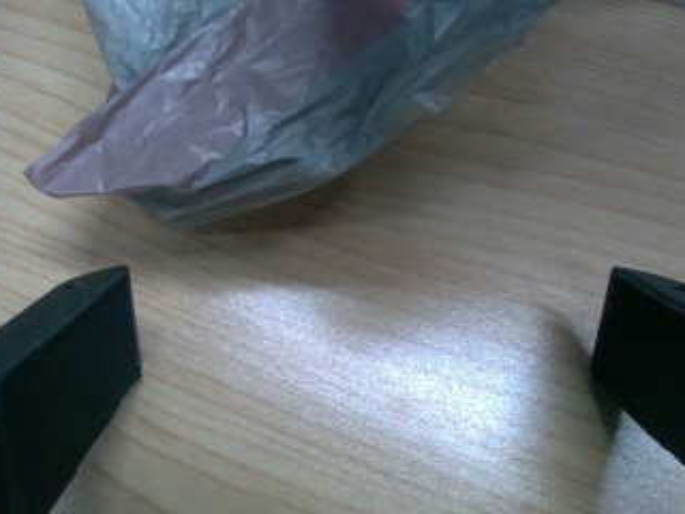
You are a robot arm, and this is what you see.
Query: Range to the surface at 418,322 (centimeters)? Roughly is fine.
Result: 10
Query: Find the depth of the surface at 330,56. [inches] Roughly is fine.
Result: 3
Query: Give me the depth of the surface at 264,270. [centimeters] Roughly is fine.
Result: 11
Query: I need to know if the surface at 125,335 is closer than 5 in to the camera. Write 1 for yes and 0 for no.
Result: 1
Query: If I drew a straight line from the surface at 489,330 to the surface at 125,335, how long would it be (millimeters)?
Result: 74
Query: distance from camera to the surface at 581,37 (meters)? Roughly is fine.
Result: 0.14
